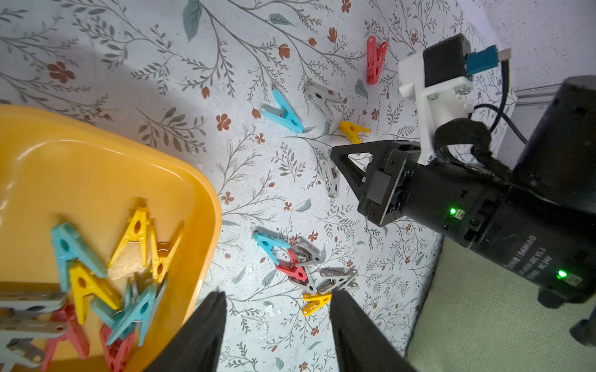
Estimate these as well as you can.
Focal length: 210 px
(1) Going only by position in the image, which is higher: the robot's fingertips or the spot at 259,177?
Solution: The spot at 259,177.
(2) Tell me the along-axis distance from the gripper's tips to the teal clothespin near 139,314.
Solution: Around 6.1 centimetres.
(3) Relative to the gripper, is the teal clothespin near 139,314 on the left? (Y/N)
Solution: Y.
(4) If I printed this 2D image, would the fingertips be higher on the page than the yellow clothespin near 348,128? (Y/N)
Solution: N.
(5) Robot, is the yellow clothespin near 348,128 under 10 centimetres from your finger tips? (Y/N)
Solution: N.
